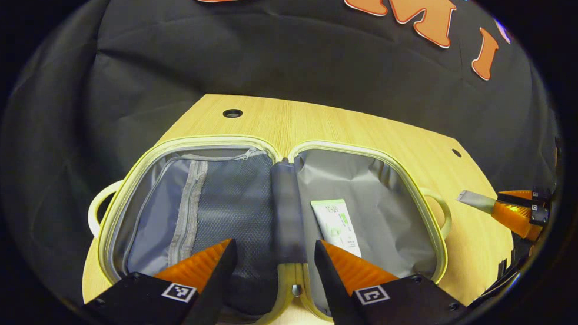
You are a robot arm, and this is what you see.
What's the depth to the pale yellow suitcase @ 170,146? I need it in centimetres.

About 27.7 centimetres.

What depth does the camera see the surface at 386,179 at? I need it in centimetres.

About 34.0 centimetres.

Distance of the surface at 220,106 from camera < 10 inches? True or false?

False.

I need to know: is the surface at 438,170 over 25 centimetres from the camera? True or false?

True.

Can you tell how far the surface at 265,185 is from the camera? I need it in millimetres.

About 263 millimetres.

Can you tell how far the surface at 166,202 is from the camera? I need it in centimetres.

About 22.6 centimetres.

